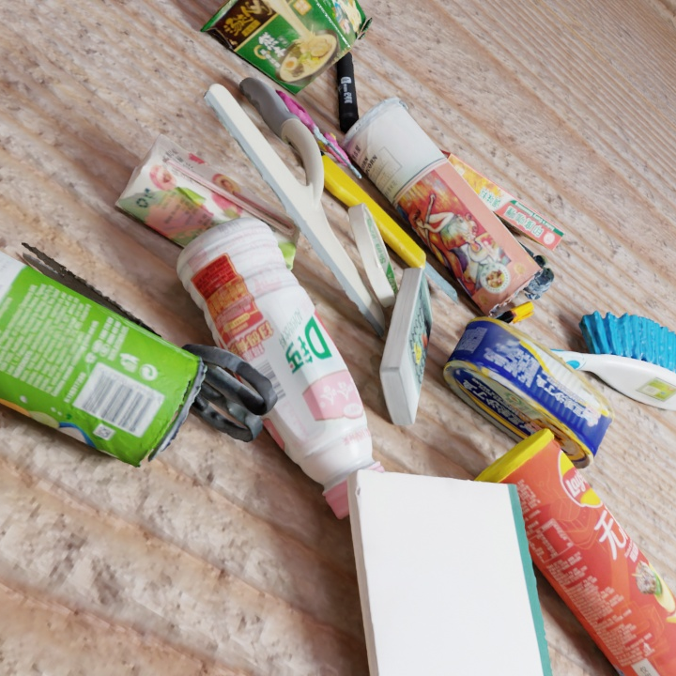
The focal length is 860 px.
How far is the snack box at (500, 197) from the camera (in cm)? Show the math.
Opposite edges: (442, 151), (561, 239)
True span across the line of sight ≈ 15.5 cm
Span in pixels = √((561 - 442)² + (239 - 151)²) = 148 px
Depth = focal length × true span / span in pixels = 860 × 15.5 / 148 = 90.1 cm
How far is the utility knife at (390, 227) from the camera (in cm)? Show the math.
Opposite edges: (324, 169), (456, 292)
True span across the line of sight ≈ 16.1 cm
Span in pixels = √((456 - 324)² + (292 - 169)²) = 180 px
Depth = focal length × true span / span in pixels = 860 × 16.1 / 180 = 76.9 cm
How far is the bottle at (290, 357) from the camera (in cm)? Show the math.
Opposite edges: (189, 243), (347, 516)
True span across the line of sight ≈ 20.2 cm
Span in pixels = √((347 - 189)² + (516 - 243)²) = 315 px
Depth = focal length × true span / span in pixels = 860 × 20.2 / 315 = 55.1 cm
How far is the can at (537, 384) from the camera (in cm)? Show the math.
Opposite edges: (455, 345), (603, 438)
True span across the line of sight ≈ 14.1 cm
Span in pixels = √((603 - 455)² + (438 - 345)²) = 175 px
Depth = focal length × true span / span in pixels = 860 × 14.1 / 175 = 69.3 cm
